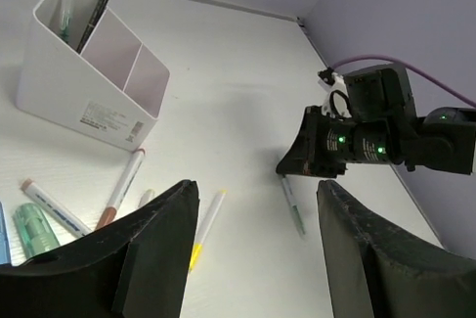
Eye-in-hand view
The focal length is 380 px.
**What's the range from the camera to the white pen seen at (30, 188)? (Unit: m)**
The white pen seen at (30, 188) sits about 0.377 m away.

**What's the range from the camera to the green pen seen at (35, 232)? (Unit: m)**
The green pen seen at (35, 232) sits about 0.353 m away.

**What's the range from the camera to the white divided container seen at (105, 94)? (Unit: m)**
The white divided container seen at (105, 94) sits about 0.402 m away.

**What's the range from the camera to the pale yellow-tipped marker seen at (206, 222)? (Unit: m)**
The pale yellow-tipped marker seen at (206, 222) sits about 0.477 m away.

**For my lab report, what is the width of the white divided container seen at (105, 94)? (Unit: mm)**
Maybe 166 mm.

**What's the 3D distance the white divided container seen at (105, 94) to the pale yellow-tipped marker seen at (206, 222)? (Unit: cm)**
It comes to 19.3 cm.

